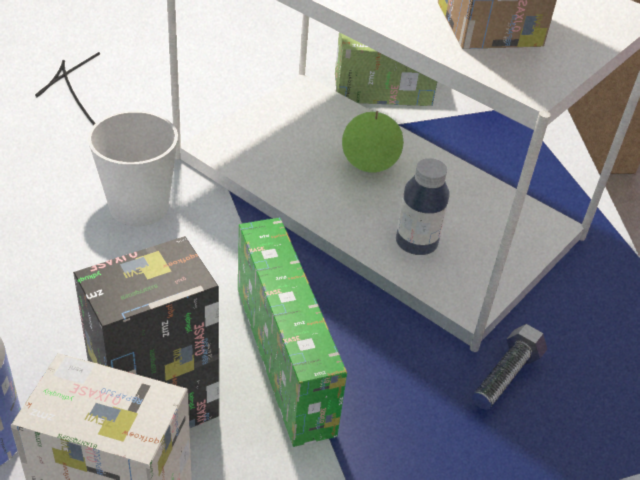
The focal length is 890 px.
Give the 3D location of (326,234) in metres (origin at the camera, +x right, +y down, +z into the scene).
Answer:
(0.007, -0.006, 0.933)

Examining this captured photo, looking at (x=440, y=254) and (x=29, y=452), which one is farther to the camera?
(x=440, y=254)

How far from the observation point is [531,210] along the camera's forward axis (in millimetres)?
986

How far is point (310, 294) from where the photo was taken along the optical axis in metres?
0.770

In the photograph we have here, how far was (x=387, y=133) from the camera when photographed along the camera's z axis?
0.972 meters

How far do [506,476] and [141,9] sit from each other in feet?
2.773

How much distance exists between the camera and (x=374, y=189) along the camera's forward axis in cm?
99.2

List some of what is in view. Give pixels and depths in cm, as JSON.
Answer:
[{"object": "cup", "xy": [135, 182], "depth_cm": 89.4}, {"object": "bolt", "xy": [510, 364], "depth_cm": 81.7}]

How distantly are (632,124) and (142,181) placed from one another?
65.01 inches

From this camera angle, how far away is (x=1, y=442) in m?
0.711

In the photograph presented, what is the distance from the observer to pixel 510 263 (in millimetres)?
922

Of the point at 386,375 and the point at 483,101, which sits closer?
the point at 483,101

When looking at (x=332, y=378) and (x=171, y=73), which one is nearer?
(x=332, y=378)

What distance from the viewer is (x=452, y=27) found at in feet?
2.447

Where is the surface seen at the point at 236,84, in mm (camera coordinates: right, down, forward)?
(-108, -201, 1154)

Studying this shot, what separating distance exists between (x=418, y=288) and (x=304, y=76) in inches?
15.09

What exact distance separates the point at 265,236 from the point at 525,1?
0.995 feet

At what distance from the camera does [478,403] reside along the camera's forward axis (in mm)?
798
